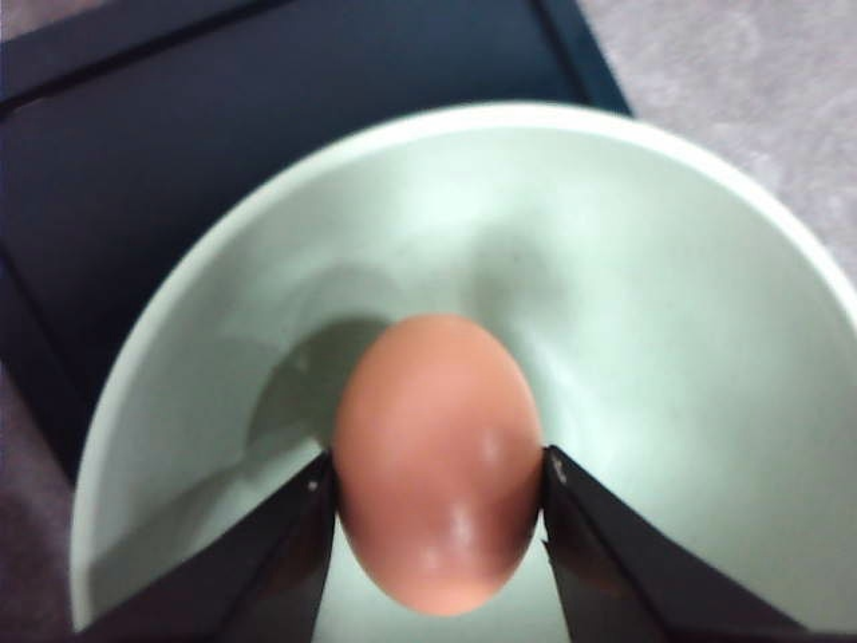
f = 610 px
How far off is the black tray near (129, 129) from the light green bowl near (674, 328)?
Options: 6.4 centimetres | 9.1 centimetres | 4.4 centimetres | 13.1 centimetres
13.1 centimetres
